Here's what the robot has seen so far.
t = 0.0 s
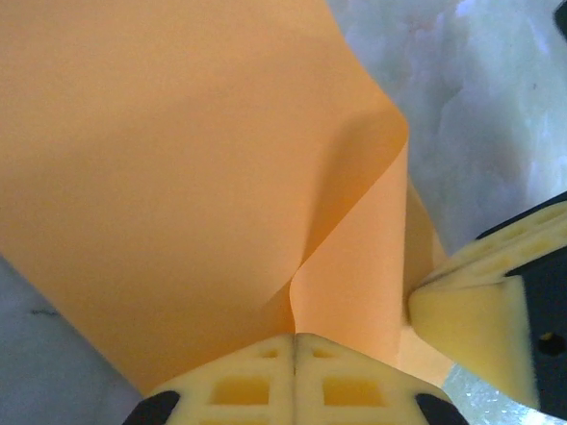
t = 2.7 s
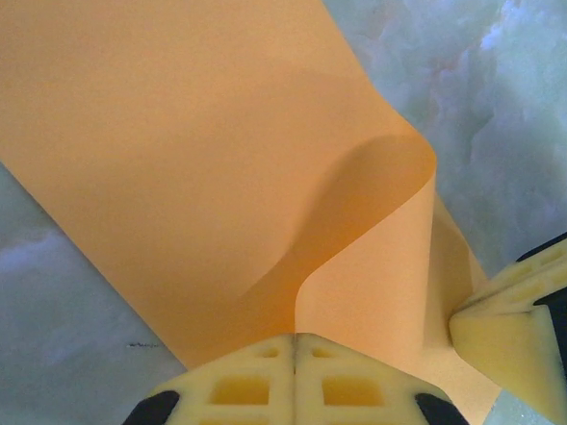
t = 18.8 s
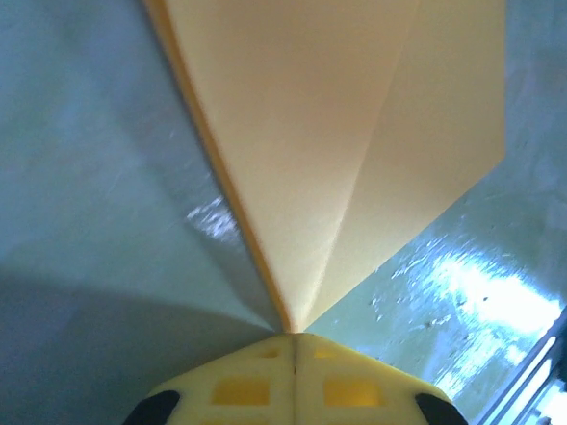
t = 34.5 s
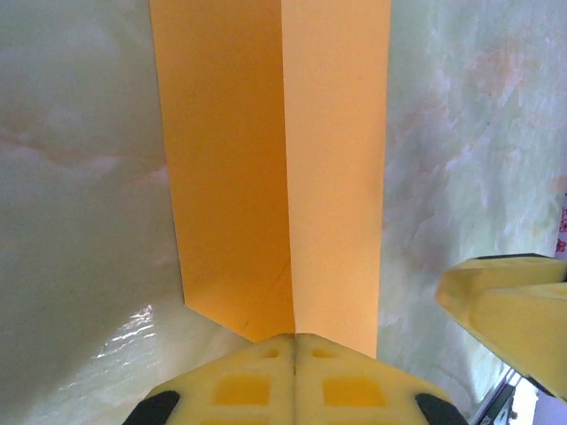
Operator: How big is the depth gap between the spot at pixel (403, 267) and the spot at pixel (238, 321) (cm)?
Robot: By about 10.4cm.
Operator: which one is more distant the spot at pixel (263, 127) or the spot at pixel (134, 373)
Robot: The spot at pixel (134, 373) sits farther back.
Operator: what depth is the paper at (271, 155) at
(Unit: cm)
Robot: Estimated at 7.9cm.
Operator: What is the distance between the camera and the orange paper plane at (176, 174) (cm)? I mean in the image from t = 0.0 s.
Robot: About 8.2cm from the camera.
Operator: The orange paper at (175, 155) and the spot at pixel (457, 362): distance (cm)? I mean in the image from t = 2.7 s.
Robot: roughly 12.0cm
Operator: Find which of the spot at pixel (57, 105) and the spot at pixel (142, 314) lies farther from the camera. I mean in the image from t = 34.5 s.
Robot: The spot at pixel (142, 314) is farther.
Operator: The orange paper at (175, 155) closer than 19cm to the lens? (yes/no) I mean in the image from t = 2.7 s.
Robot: yes
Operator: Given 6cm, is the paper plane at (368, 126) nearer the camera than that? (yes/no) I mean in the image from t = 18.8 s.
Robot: no
